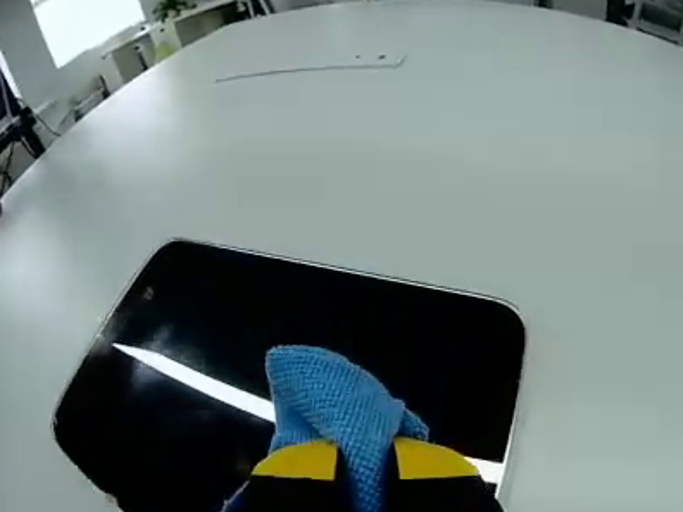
<question>Checking: how far is the cloth at (335,419) from my camera right now? Give it in cm.</question>
<answer>9.7</answer>
<question>Camera-to-spot at (221,147) range? Give it in cm.</question>
<answer>32.8</answer>
<question>how far is the cloth at (335,419) from the spot at (221,147) in real life
Give it in cm.</question>
<answer>30.1</answer>
<question>Would you say the spot at (221,354) lies more than 30 centimeters from where the camera is?</question>
<answer>Nope.</answer>
<question>Which object lies further away from the lens, the spot at (85,316) or the spot at (111,74)?</question>
<answer>spot at (111,74)</answer>
